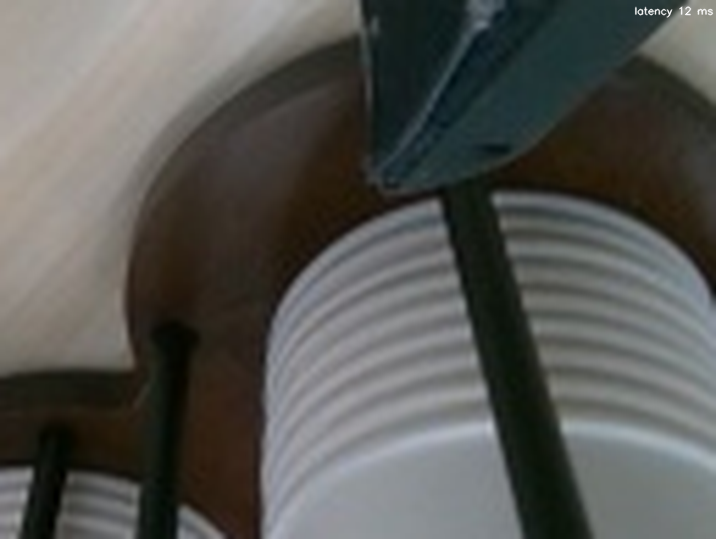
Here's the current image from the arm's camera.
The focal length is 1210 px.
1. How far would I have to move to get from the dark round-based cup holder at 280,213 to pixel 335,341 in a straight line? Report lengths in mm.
25 mm
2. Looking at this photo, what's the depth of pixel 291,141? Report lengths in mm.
189 mm
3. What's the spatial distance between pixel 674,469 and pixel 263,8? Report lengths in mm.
85 mm
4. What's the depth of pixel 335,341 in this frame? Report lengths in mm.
187 mm
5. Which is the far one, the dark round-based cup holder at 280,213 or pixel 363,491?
the dark round-based cup holder at 280,213
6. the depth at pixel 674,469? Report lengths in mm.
165 mm
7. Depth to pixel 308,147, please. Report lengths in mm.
190 mm
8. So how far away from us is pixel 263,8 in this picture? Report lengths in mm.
185 mm
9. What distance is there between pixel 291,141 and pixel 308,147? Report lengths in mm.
3 mm
